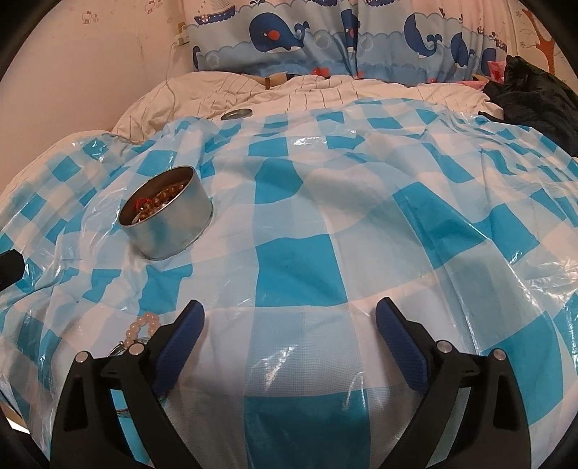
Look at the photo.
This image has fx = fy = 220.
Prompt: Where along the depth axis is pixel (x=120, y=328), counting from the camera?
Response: 0.129m

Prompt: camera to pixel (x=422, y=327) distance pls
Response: 0.077m

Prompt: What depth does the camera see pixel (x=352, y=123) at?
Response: 0.349m

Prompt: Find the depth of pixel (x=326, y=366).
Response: 0.093m

